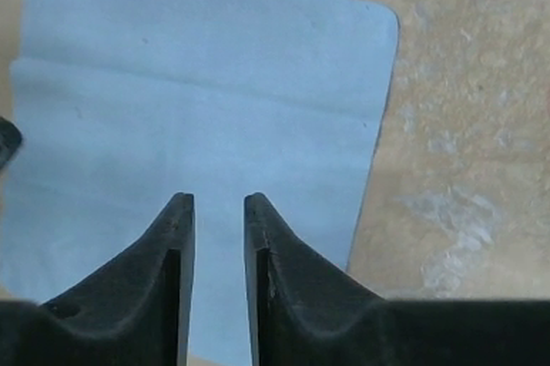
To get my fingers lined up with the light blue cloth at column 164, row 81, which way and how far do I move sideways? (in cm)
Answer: Left by 2.0cm
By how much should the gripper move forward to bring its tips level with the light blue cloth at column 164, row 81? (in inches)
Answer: 2.4in
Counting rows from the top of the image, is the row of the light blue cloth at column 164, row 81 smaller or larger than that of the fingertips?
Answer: Smaller
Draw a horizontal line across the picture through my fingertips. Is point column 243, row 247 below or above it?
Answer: Below
